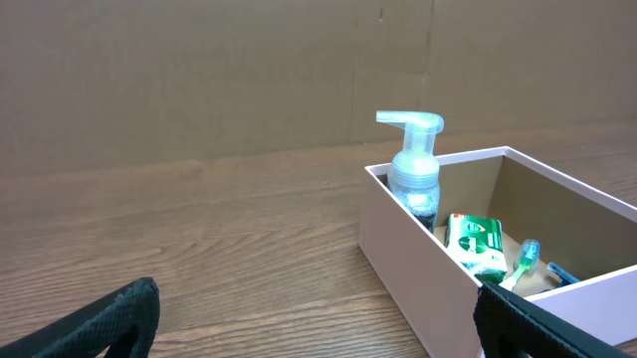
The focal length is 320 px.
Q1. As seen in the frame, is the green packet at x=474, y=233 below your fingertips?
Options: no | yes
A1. no

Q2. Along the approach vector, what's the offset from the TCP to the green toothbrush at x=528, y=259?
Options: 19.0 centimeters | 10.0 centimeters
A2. 19.0 centimeters

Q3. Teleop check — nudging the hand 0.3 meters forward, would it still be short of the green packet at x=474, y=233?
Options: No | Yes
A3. No

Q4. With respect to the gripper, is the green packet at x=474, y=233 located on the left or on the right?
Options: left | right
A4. right

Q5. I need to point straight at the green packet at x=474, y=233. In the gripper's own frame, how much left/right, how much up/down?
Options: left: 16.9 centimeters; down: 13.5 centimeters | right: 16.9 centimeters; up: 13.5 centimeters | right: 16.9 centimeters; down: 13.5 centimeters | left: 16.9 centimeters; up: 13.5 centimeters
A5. right: 16.9 centimeters; down: 13.5 centimeters

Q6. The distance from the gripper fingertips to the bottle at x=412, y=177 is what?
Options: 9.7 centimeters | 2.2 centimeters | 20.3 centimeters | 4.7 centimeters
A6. 20.3 centimeters

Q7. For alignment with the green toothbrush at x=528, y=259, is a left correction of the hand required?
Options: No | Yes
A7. No

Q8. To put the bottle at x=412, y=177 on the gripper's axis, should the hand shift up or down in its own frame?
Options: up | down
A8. down

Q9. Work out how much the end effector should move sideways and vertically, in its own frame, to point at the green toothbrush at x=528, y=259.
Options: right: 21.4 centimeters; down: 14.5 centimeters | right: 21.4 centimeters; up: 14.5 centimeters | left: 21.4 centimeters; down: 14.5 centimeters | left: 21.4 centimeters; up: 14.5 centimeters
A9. right: 21.4 centimeters; down: 14.5 centimeters

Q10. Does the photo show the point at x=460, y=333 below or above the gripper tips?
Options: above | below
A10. below

